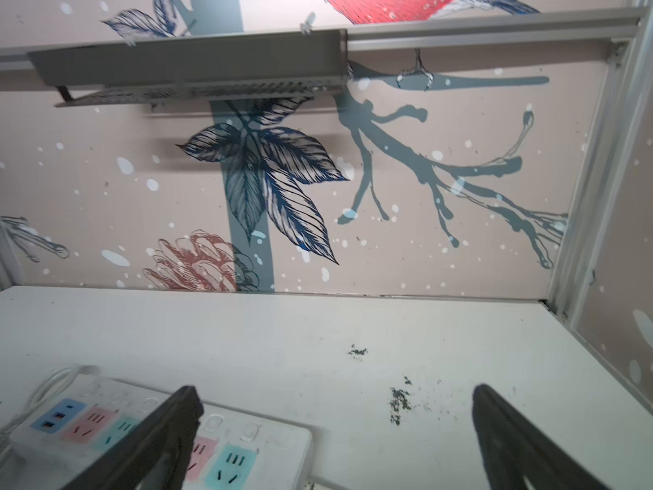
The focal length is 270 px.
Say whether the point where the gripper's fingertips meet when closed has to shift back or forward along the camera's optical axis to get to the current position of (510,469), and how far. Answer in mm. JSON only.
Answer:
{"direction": "back", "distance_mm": 20}

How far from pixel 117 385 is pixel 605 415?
0.567 meters

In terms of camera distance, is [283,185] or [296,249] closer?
[283,185]

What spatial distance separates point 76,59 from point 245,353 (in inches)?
16.36

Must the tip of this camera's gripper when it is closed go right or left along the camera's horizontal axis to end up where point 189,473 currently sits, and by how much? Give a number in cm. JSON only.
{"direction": "left", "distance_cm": 12.2}

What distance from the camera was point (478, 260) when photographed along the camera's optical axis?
52.9cm

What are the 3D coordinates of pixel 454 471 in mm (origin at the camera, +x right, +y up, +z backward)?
(124, -204, -264)

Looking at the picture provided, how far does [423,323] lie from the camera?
460mm

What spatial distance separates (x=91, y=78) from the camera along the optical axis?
353 mm

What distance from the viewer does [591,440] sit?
0.921 ft

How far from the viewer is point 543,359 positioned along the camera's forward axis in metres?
0.379

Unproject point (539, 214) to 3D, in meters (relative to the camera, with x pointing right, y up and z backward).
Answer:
(0.384, 0.052, -0.482)

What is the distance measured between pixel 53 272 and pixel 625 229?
44.44 inches

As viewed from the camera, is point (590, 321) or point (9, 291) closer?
point (590, 321)

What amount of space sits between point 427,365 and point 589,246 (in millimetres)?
352

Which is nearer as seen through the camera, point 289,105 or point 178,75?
point 178,75

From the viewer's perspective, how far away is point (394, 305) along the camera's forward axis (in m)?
0.512

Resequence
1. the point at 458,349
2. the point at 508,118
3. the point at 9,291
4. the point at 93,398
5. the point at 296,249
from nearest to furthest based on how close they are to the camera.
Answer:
the point at 93,398 → the point at 458,349 → the point at 508,118 → the point at 296,249 → the point at 9,291

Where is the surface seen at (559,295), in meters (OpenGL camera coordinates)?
(0.438, -0.088, -0.503)

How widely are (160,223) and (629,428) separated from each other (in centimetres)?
78.3

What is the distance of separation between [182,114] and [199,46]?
23.7cm

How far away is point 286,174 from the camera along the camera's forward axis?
0.532 meters

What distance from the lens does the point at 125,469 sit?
0.066 meters

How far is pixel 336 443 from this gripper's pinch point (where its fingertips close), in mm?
246

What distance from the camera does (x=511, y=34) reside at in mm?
368

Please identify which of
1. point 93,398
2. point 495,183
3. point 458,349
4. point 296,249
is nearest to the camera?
point 93,398

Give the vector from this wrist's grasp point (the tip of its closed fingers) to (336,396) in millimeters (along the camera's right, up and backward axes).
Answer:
(11, -127, -249)
